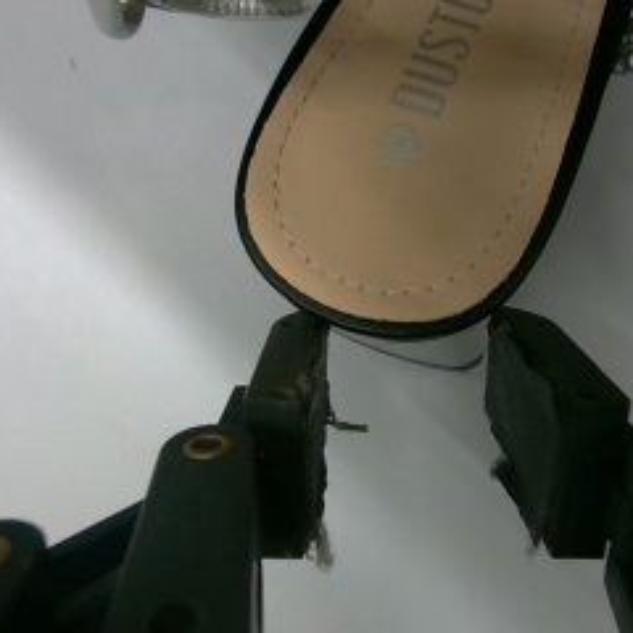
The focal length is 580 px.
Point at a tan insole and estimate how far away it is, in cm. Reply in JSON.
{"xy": [410, 149], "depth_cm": 8.7}
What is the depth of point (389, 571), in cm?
15.0
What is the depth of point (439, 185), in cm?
8.5
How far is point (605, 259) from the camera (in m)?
0.149
